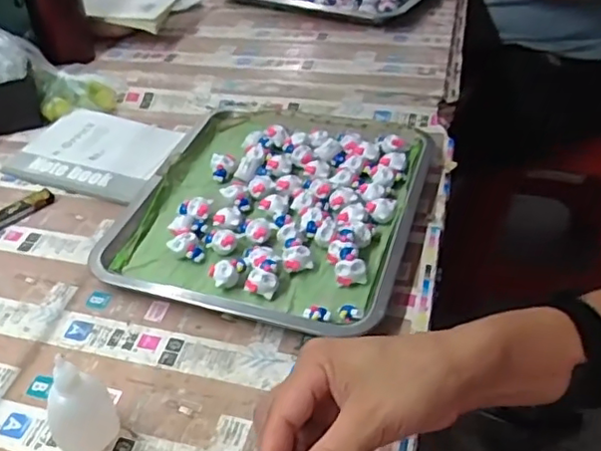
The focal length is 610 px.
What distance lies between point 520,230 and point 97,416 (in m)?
1.297

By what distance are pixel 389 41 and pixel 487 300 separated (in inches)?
35.42

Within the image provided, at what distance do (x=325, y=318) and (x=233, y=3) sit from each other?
590mm

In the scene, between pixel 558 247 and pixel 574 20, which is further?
pixel 558 247

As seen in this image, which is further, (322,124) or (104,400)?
(322,124)

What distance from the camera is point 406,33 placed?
825 millimetres

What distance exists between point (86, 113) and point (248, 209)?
272mm

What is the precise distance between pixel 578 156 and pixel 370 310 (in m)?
0.830

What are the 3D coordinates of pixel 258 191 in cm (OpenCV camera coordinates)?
(-4.2, -3.3, 61.2)

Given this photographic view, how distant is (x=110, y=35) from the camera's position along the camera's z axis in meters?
0.827

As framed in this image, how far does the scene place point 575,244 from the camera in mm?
1516

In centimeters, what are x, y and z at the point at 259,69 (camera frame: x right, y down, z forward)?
(-5.2, -19.3, 77.8)

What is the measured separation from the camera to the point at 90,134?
704mm

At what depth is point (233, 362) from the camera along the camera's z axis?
1.533 ft

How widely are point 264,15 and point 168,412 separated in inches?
24.63

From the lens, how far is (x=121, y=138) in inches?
27.70

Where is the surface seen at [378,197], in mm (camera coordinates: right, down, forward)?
(71, -25, 588)

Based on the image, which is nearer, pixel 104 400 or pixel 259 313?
pixel 104 400

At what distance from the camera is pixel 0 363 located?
46.1 cm

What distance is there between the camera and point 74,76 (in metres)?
0.730

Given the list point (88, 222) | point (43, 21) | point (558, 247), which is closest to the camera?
point (88, 222)

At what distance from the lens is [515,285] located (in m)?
1.535

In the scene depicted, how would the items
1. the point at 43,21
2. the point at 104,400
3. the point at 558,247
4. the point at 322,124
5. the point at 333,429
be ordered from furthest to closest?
1. the point at 558,247
2. the point at 43,21
3. the point at 322,124
4. the point at 104,400
5. the point at 333,429
